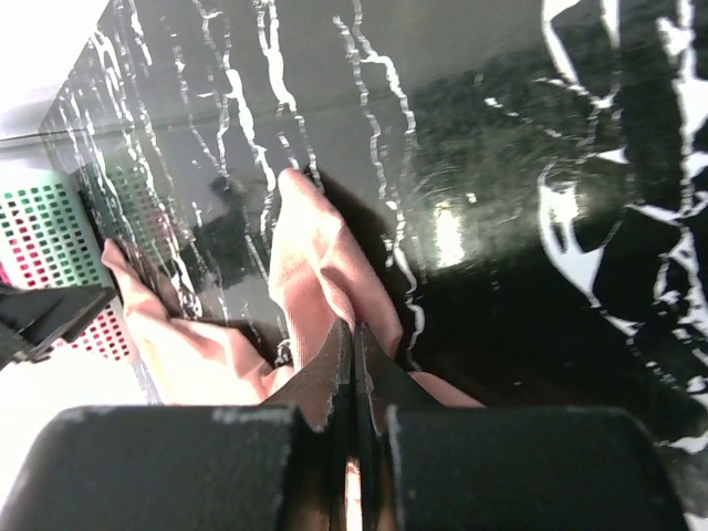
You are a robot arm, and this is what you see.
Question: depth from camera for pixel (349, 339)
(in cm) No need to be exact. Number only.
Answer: 12

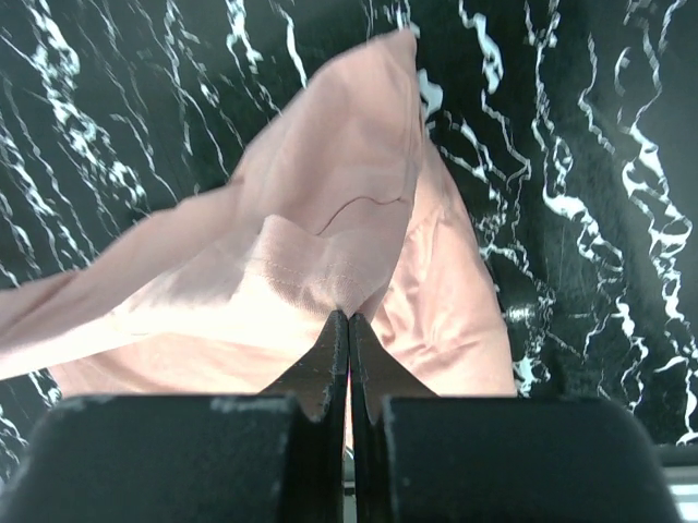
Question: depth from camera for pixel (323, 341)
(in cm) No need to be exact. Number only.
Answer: 11

